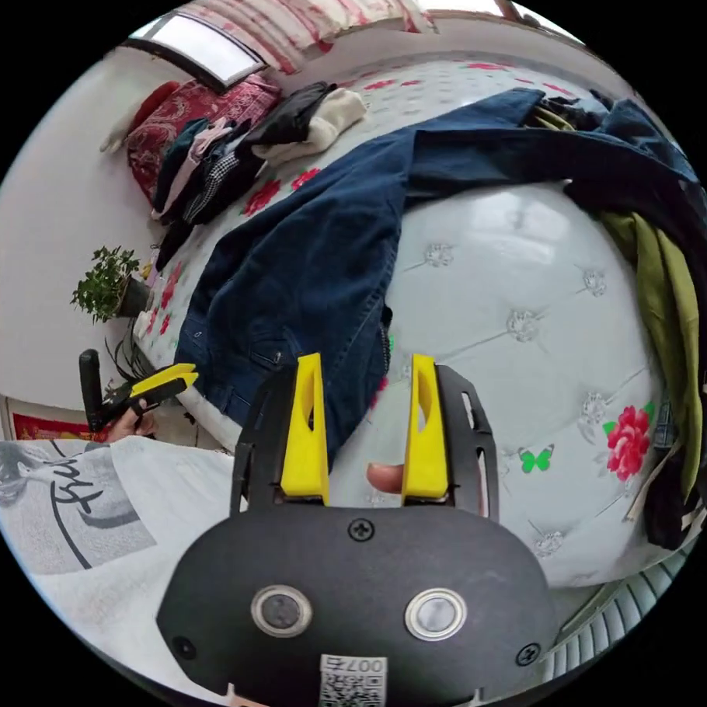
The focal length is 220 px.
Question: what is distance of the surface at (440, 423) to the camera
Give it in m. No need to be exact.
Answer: Roughly 0.08 meters

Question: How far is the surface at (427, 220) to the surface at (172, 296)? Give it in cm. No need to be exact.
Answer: Roughly 78 centimeters

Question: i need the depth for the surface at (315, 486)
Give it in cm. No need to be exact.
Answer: Roughly 6 centimeters

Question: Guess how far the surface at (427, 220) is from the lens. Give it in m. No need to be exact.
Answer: Roughly 0.22 meters

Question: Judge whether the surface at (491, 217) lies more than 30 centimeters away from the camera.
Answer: No

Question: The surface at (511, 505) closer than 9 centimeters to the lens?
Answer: No

